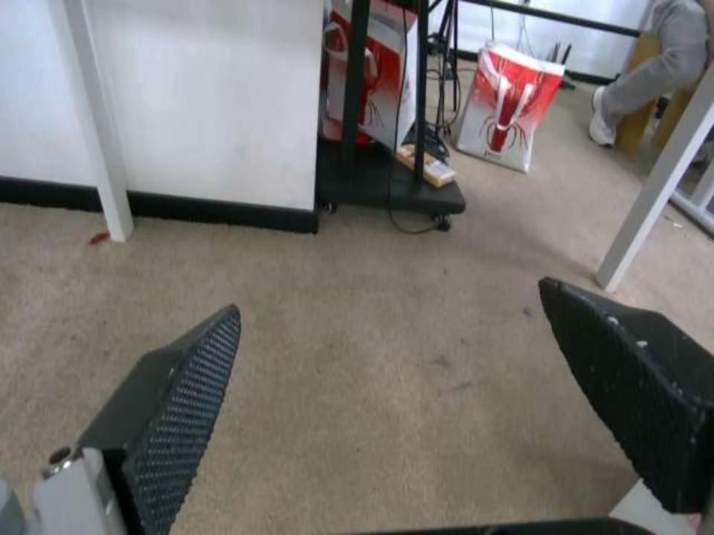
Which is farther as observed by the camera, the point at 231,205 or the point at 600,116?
the point at 600,116

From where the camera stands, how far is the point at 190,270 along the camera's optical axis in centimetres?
76.9

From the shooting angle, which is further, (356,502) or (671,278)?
(671,278)

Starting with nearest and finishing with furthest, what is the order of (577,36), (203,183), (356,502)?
1. (356,502)
2. (203,183)
3. (577,36)

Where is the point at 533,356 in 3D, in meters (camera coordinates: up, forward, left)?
(-0.131, 0.764, -0.367)

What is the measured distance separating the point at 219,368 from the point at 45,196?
0.991 m

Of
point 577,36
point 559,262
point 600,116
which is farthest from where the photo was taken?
point 577,36

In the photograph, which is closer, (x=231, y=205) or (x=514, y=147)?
(x=231, y=205)

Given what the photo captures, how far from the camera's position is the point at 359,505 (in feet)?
1.657

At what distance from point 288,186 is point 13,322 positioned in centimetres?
54.3

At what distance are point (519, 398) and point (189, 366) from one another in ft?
2.320

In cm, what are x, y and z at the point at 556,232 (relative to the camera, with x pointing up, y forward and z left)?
(10.0, 115.0, -62.7)

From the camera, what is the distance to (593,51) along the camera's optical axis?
2782mm

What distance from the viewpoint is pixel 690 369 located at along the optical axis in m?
0.072

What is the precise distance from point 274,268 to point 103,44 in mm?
466

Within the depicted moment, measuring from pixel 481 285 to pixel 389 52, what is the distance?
49.3cm

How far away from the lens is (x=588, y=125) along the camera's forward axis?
6.795 ft

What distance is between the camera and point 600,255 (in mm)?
1095

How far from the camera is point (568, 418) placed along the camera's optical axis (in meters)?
0.672

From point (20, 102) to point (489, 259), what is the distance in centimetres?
110.0

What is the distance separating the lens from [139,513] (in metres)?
0.071

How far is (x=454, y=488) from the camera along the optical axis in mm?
546

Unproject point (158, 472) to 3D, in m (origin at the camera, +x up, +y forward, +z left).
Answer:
(-0.032, 0.077, 0.043)
